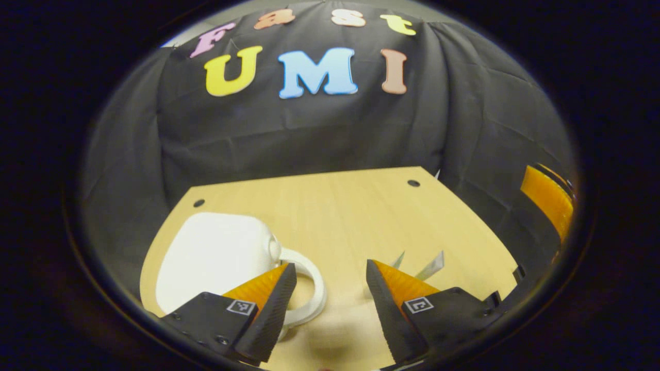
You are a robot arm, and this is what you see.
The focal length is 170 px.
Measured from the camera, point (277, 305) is 74 mm away.
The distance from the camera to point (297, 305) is 233 mm.
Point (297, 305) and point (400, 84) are 1032 mm apart.
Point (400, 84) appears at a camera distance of 619 mm.
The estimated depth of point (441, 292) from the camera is 60 mm.
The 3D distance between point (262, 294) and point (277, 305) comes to 13 mm.
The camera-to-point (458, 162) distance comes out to 641 mm.
